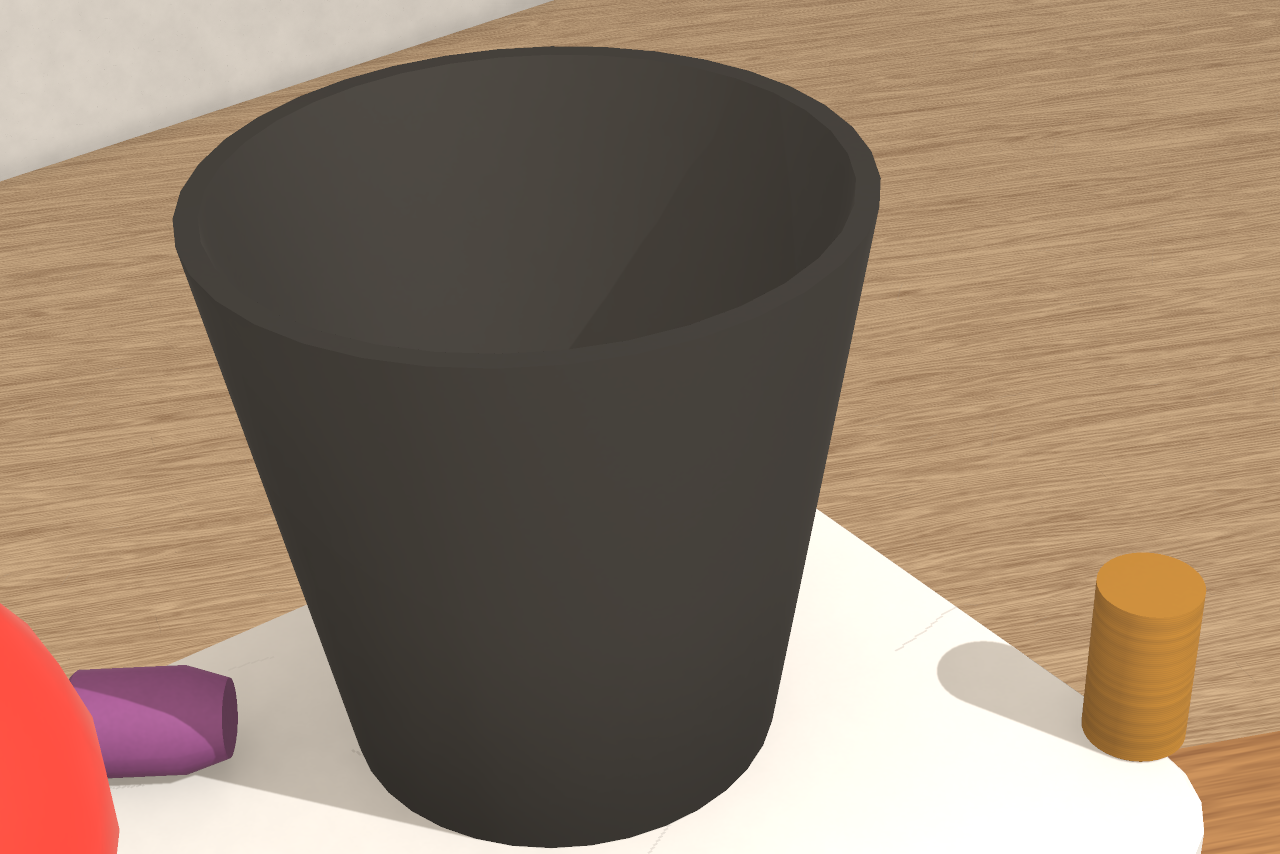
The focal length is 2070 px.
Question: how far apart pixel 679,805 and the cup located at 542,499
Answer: 6.3 cm.

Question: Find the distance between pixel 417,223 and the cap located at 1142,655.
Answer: 11.5 cm.

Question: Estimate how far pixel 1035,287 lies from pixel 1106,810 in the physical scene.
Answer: 261.2 cm.

